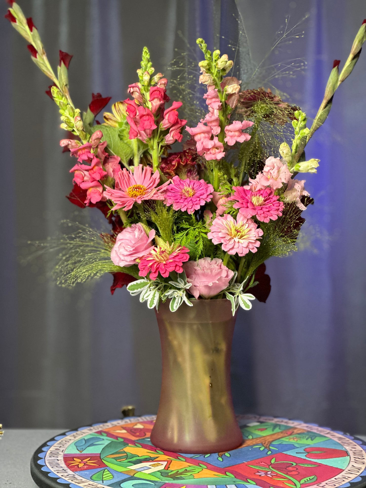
Question: The frosted glass vase, length end to end?
Answer: 20.5 centimeters.

Question: Work out how far the frosted glass vase is from the camera's viewpoint.
Answer: Estimated at 106.0 centimeters.

